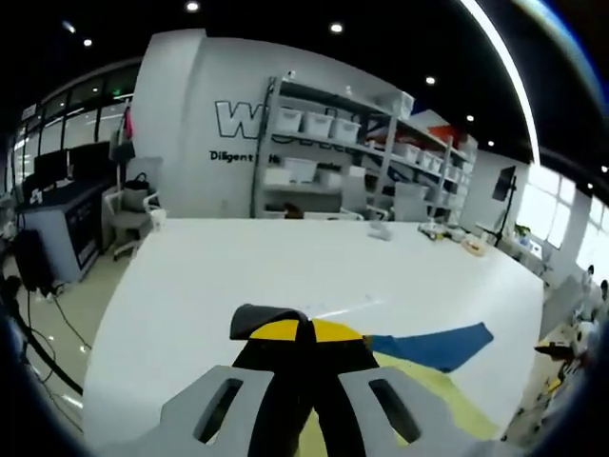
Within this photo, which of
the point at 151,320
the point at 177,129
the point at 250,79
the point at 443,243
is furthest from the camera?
the point at 250,79

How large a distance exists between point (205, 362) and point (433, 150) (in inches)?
176.10

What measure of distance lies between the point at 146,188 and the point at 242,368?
199.9 centimetres

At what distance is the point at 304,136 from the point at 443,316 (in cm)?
185.8

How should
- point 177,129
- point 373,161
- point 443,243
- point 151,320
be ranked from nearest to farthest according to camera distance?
point 151,320
point 443,243
point 177,129
point 373,161

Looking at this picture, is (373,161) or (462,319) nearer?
(462,319)

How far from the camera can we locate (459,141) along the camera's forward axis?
367.4 cm

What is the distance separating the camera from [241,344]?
13.12 inches

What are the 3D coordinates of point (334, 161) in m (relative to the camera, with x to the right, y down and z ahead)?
(0.371, -0.944, 2.756)

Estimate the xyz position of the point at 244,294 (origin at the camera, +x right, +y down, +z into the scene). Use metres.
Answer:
(-0.161, 0.167, 0.470)

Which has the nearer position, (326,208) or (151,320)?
(151,320)

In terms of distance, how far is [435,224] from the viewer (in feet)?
3.731

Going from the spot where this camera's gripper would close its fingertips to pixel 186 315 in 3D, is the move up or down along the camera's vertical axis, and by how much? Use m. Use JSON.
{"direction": "down", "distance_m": 0.143}

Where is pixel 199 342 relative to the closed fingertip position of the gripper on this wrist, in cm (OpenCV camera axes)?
(-21.1, 17.4, 18.4)

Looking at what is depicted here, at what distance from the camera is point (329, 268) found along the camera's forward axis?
0.655 meters

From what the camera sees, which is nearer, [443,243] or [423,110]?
[443,243]

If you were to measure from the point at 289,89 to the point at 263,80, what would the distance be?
0.465 metres

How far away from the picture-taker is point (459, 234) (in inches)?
43.96

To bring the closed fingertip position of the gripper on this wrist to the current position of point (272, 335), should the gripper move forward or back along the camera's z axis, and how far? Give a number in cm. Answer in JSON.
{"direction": "back", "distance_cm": 4.3}

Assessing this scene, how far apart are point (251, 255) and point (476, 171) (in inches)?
218.85

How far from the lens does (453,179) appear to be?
10.144 feet

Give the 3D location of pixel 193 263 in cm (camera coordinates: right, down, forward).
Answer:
(-34.9, 10.7, 53.8)

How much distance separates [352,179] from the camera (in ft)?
7.405

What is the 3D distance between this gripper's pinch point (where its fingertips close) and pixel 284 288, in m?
0.417

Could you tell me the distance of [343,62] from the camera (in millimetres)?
2158

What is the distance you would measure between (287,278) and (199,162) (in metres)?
2.164

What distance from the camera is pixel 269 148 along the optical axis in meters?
2.353
